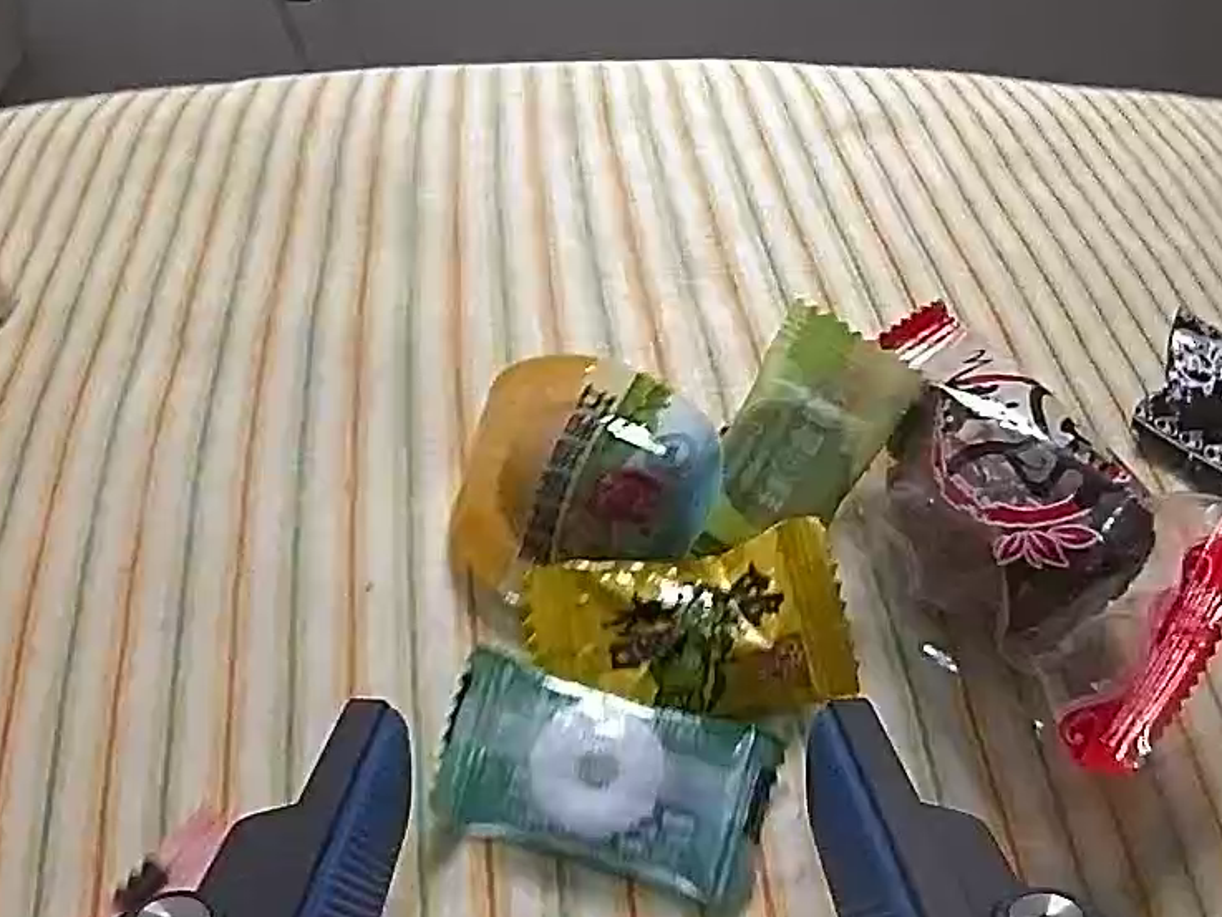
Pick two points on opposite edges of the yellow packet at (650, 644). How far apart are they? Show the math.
True size ≈ 4.5 cm
Endpoints: (539, 666), (843, 607)
Apparent size = sqrt((843 - 539)^2 + (666 - 607)^2) = 310 px
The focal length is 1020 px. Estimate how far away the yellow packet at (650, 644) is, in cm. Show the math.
Distance = focal length * true size / apparent size = 1020 * 4.5 / 310 = 14.8 cm
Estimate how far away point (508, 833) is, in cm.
13.0
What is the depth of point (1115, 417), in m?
0.19
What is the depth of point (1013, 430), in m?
0.15
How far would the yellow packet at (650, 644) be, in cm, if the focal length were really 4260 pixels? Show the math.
Distance = focal length * true size / apparent size = 4260 * 4.5 / 310 = 61.8 cm
